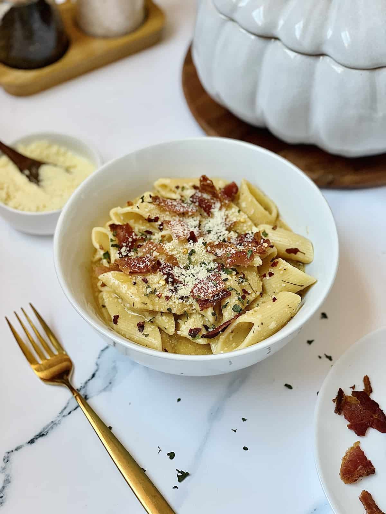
Width across the white bowl of pasta at pixel (196, 255), please. -> about 6.5 inches
What is the distance between the camera and the white bowl of pasta at pixel (196, 255)? -> about 17.3 inches
I want to know how far the crispy bacon piece at pixel (230, 254) is from the camera. -> about 17.2 inches
